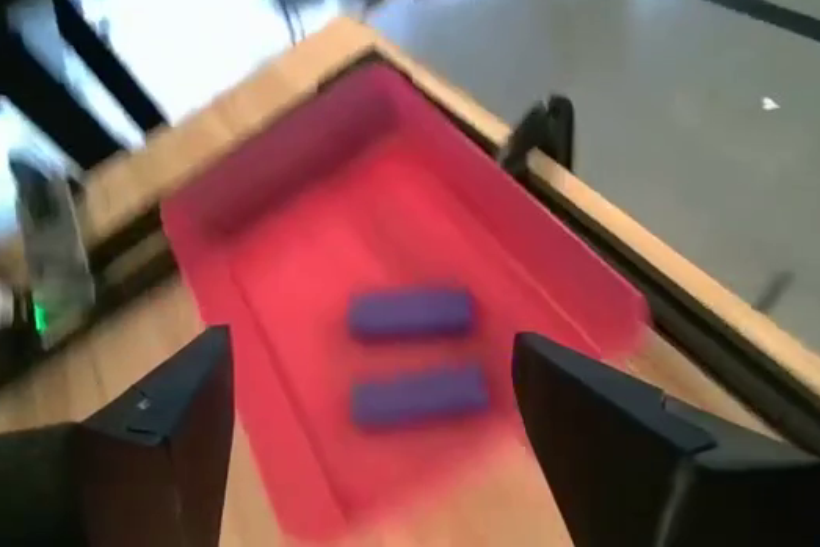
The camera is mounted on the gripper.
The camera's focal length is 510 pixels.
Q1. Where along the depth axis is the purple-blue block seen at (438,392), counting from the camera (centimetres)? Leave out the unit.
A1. 28

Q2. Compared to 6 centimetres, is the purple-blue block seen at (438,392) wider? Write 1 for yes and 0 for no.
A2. 0

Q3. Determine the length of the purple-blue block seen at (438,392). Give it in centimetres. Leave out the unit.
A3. 7

